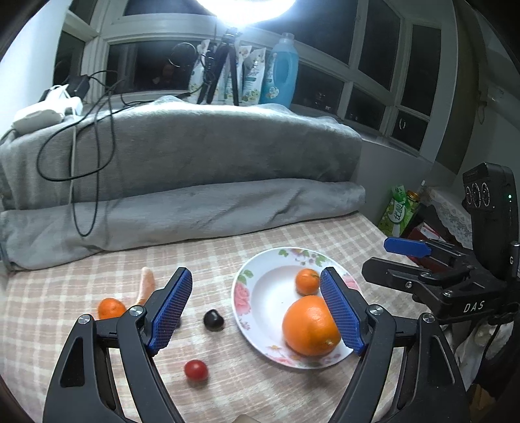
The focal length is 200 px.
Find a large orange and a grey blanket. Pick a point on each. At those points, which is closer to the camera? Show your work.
Large orange: at (309, 329), depth ≈ 15.7 cm
Grey blanket: at (166, 216), depth ≈ 28.0 cm
Compare the depths: 15.7 < 28.0
Answer: large orange
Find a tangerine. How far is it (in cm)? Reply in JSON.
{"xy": [307, 278], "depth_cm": 24.8}
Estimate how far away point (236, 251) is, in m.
0.318
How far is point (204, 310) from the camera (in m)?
0.223
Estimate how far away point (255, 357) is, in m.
0.184
